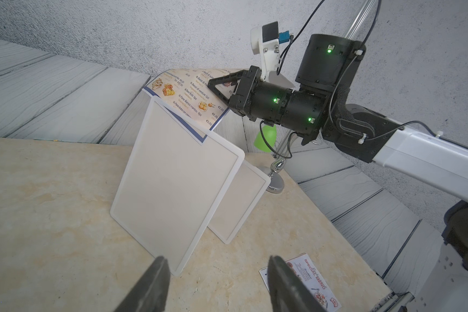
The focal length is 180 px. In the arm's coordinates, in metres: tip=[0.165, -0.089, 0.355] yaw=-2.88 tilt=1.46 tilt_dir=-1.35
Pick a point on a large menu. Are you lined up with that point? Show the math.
Large menu: at (188, 92)
Where the gripper would land if it went straight down: below the image
Offset right in the image ≈ -0.044 m
Offset up in the image ≈ 0.297 m
Image right, in the arm's axes = (cos(yaw), sin(yaw)) = (cos(-2.88), sin(-2.88)) = (-0.966, -0.259)
Image up, in the arm's axes = (-sin(yaw), cos(yaw)) = (0.259, -0.966)
Move = offset right × image right + offset up × image up = -0.044 × (-0.966, -0.259) + 0.297 × (0.259, -0.966) = (0.119, -0.276) m
Goal = tip + move = (0.165, -0.089) + (0.119, -0.276) = (0.284, -0.365) m
Distance to move = √(0.119² + (-0.276)²) = 0.301 m
Lined up (within 0.02 m)? 0.301 ≥ 0.02, so no
